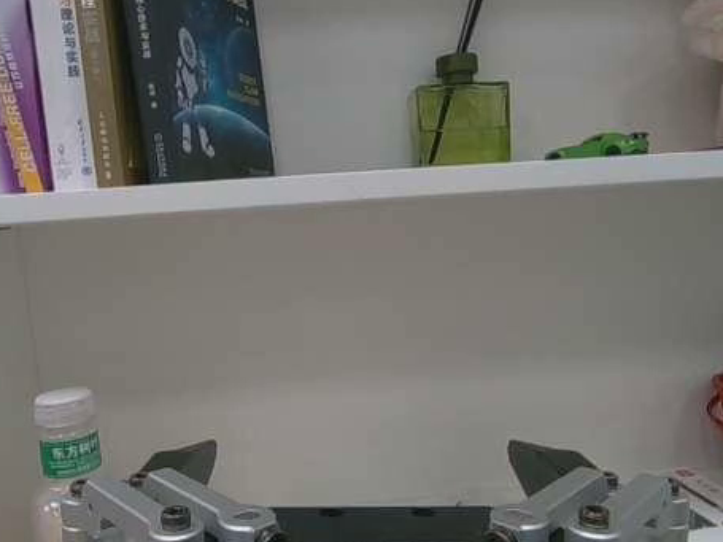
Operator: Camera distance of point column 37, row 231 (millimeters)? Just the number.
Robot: 442
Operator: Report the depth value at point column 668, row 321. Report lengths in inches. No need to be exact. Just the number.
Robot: 28
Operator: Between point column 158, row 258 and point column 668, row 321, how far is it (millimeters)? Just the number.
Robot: 554
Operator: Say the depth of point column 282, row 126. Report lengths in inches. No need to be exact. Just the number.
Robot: 25
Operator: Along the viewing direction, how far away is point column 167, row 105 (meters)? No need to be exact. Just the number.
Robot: 0.44
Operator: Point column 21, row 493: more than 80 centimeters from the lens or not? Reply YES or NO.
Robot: NO
